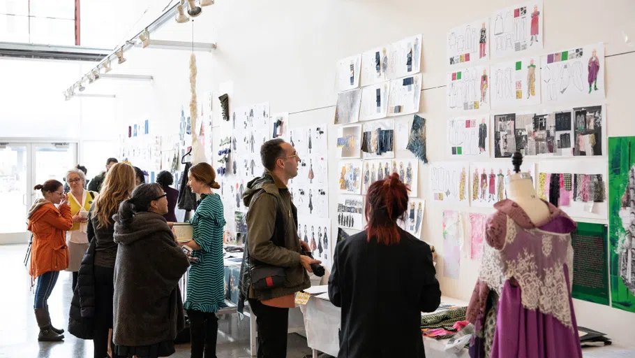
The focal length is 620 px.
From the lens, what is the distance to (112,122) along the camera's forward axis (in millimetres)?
14742

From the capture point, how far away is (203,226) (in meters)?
4.43

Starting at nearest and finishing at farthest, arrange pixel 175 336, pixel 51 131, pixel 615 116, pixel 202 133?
1. pixel 615 116
2. pixel 175 336
3. pixel 202 133
4. pixel 51 131

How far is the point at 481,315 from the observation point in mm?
2676

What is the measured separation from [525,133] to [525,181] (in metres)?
1.07

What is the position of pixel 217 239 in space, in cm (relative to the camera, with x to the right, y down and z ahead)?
(-73, 44, 453)

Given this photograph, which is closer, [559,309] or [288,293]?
[559,309]

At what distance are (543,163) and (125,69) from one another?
10.5 m

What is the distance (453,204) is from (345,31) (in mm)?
1912

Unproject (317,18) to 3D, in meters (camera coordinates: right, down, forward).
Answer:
(0.00, -1.46, 5.67)

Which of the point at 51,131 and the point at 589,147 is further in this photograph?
the point at 51,131

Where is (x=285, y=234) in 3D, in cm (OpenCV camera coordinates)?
(-18, 31, 349)

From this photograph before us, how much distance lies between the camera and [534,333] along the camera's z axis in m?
2.51

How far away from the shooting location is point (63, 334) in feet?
20.3

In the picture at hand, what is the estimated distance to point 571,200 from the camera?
3324mm

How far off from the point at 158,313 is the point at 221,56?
15.1ft

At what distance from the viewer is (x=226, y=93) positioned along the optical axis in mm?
7648

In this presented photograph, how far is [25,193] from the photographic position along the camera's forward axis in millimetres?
14133

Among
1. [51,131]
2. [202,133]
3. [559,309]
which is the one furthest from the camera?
[51,131]

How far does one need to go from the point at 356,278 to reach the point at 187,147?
663cm

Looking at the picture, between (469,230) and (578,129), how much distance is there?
101 centimetres

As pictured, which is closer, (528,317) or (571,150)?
(528,317)

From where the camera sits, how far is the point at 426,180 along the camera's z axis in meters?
4.37
